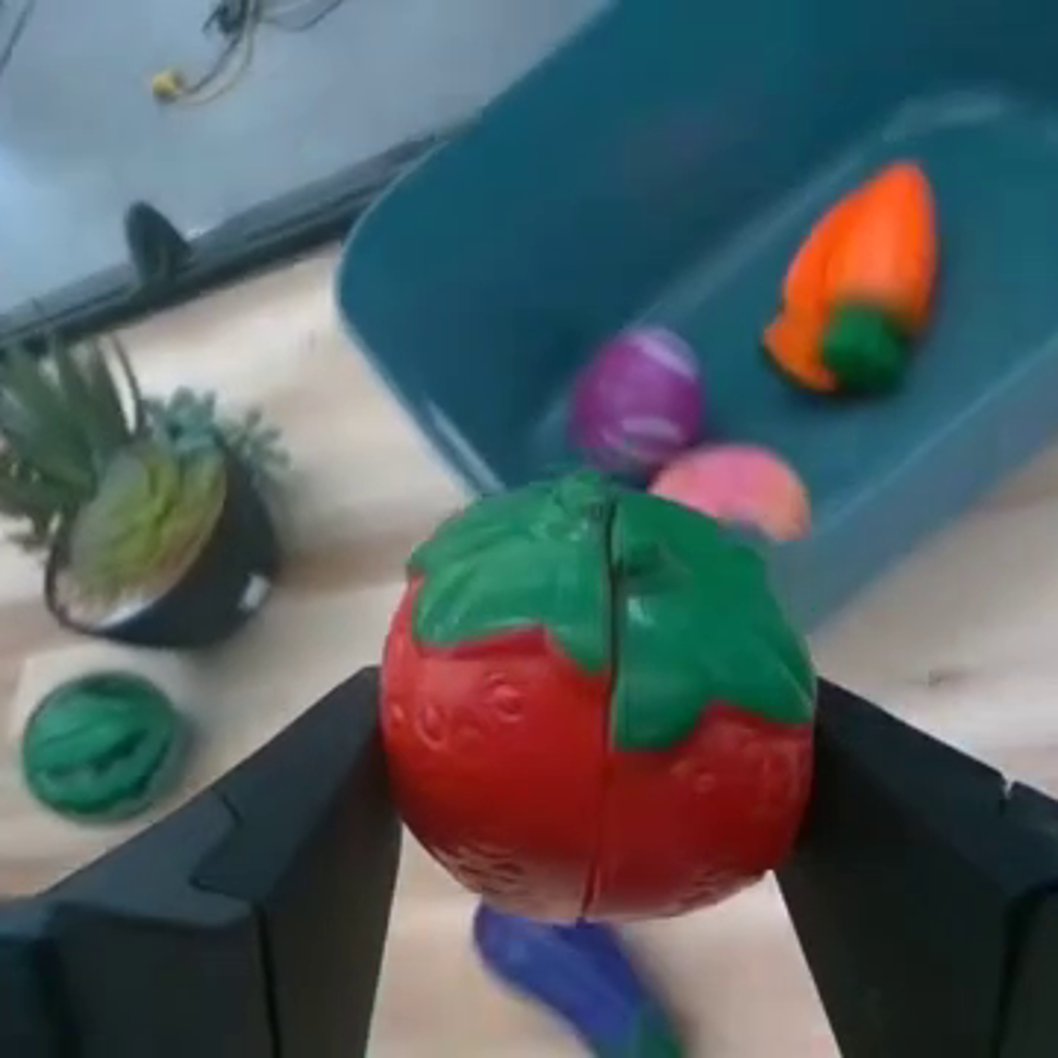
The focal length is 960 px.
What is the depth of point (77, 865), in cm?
40.5
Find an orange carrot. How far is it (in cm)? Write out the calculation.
Location: (856, 280)
Edge pixels: (796, 252), (934, 303)
Size in pixels = sqrt((934 - 796)^2 + (303 - 252)^2) = 147 px
True size: about 5.0 cm
Distance = focal length * true size / size in pixels = 960 * 5.0 / 147 = 32.7 cm
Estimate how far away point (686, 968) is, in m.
0.279
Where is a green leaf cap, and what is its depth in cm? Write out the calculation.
Location: (697, 612)
Edge pixels: (450, 518), (812, 712)
Size in pixels = sqrt((812 - 450)^2 + (712 - 518)^2) = 411 px
True size: about 3.7 cm
Distance = focal length * true size / size in pixels = 960 * 3.7 / 411 = 8.6 cm
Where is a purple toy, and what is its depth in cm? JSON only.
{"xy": [636, 389], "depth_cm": 33.0}
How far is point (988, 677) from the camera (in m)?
0.280
